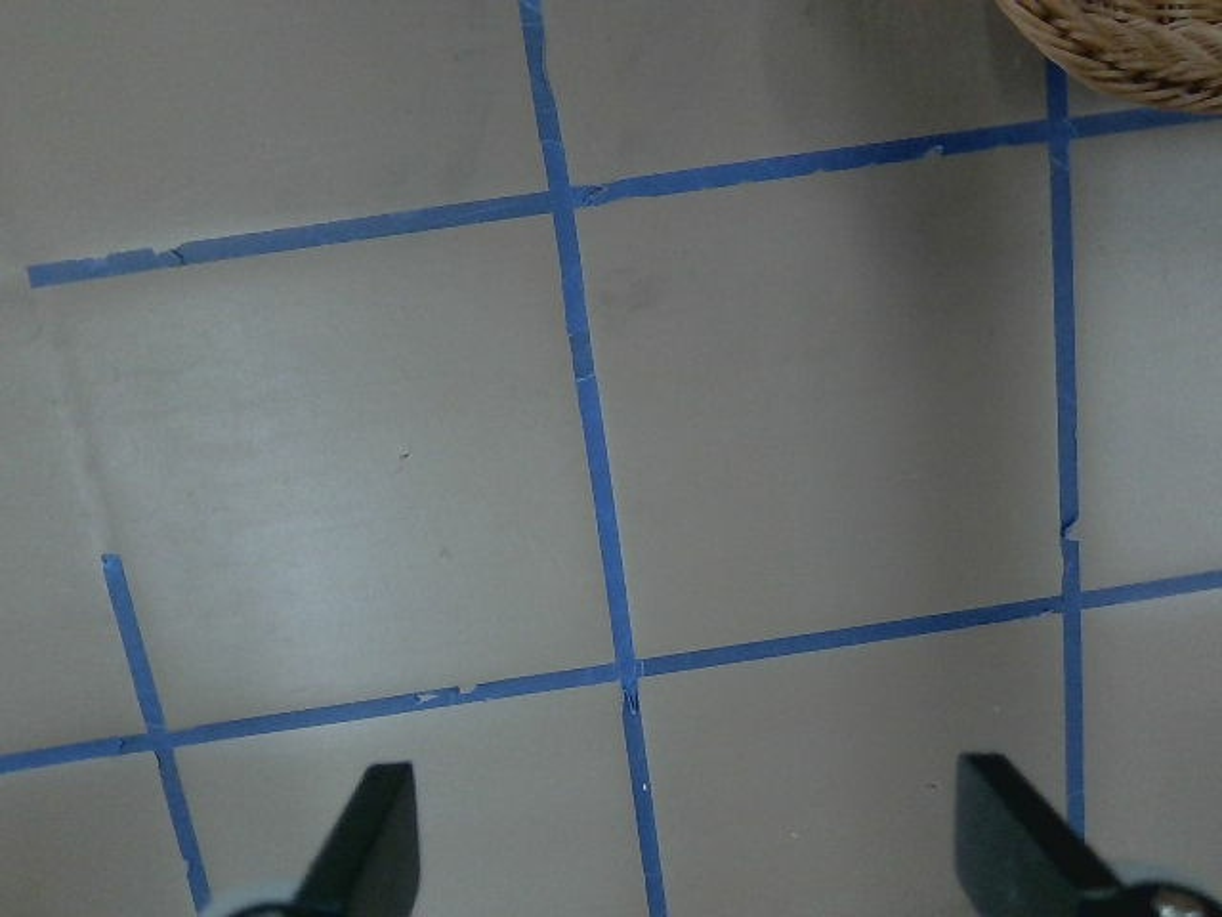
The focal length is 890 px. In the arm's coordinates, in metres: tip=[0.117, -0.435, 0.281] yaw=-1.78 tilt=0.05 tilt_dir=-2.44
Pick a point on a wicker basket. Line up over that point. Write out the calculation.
Wicker basket: pixel (1148, 52)
Where the gripper would land: (615, 492)
Error right in the image ~ 0.217 m
Error up in the image ~ 0.186 m
Image right, in the arm's axes = (cos(yaw), sin(yaw)) = (cos(-1.78), sin(-1.78)) = (-0.208, -0.978)
Image up, in the arm's axes = (-sin(yaw), cos(yaw)) = (0.978, -0.208)
Move = error right * image right + error up * image up = 0.217 * (-0.208, -0.978) + 0.186 * (0.978, -0.208) = (0.137, -0.251) m
New position = tip + move = (0.117, -0.435) + (0.137, -0.251) = (0.254, -0.686) m
Distance to move = sqrt(0.137**2 + (-0.251)**2) = 0.286 m
Lined up to begin with (within 0.02 m)? 0.286 >= 0.02, so no
